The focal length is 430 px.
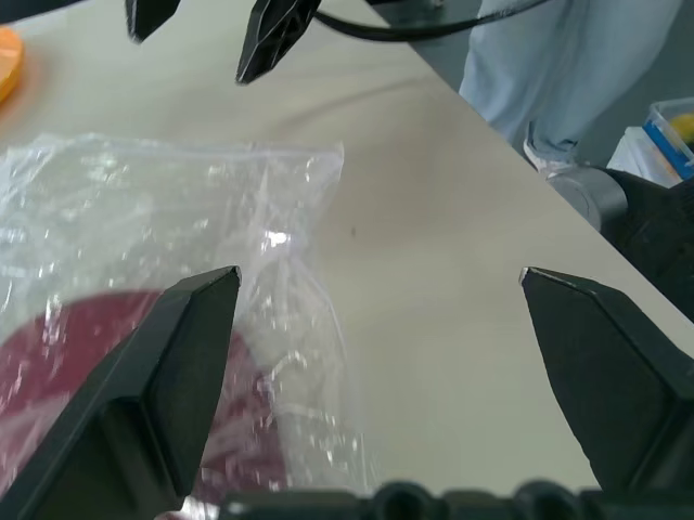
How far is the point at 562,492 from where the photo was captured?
5.1cm

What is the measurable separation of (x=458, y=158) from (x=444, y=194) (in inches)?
1.15

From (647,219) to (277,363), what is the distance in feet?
1.108

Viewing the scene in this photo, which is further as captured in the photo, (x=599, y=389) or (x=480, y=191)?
(x=480, y=191)

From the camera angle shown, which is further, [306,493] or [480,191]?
[480,191]

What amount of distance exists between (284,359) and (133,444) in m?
0.114

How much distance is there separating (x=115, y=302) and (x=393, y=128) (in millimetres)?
177

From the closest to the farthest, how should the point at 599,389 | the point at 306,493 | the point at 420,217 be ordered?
1. the point at 306,493
2. the point at 599,389
3. the point at 420,217

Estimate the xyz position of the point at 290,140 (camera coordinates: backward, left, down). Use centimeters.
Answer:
(-25.2, 3.3, -7.2)

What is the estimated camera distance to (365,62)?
29.3 cm

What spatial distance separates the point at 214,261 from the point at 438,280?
105mm

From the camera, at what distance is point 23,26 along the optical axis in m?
0.380

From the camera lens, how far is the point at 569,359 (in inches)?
3.28

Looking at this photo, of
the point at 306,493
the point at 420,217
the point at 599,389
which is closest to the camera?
the point at 306,493

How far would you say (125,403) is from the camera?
0.058 meters

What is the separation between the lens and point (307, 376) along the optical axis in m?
0.170

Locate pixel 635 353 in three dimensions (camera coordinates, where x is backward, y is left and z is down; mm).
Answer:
(-66, -45, 15)

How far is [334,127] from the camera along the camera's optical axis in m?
0.258

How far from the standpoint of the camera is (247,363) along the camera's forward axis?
0.564 feet

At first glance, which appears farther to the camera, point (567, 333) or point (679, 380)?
point (567, 333)

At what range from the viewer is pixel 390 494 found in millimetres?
54

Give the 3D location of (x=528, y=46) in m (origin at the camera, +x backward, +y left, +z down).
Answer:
(-0.906, -0.390, -0.463)

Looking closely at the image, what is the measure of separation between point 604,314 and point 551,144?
4.145 feet
